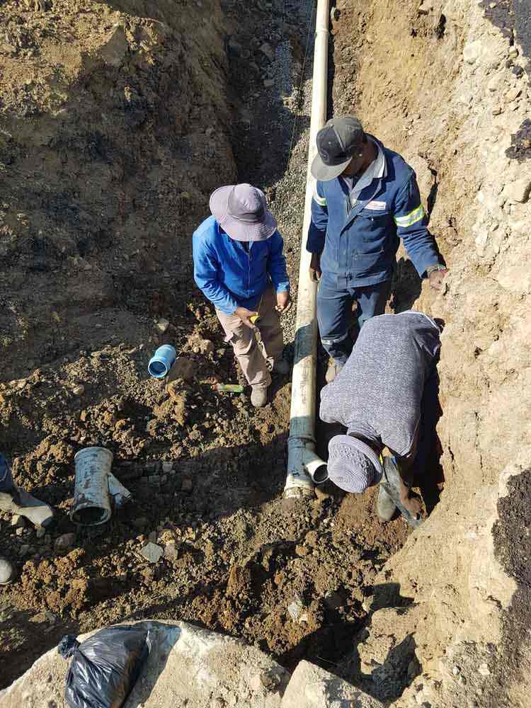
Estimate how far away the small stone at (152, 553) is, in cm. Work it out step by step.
Edge pixels: (144, 545), (159, 560)
Actual span ≈ 16.2 cm
Span in pixels = √((159 - 144)² + (560 - 545)²) = 21 px
Focal length ≈ 470 px
Depth = focal length × actual span / span in pixels = 470 × 16.2 / 21 = 362.6 cm
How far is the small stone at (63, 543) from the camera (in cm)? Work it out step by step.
Edge pixels: (54, 542), (75, 542)
Actual span ≈ 15.0 cm
Span in pixels = 75 - 54 = 21 px
Depth = focal length × actual span / span in pixels = 470 × 15.0 / 21 = 335.7 cm
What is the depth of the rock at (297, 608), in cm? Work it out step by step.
Edge pixels: (295, 595), (295, 621)
Actual span ≈ 17.0 cm
Span in pixels = 621 - 595 = 26 px
Depth = focal length × actual span / span in pixels = 470 × 17.0 / 26 = 307.3 cm
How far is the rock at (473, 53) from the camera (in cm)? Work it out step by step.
Edge pixels: (472, 42), (472, 64)
Actual span ≈ 19.3 cm
Span in pixels = 64 - 42 = 22 px
Depth = focal length × actual span / span in pixels = 470 × 19.3 / 22 = 412.3 cm
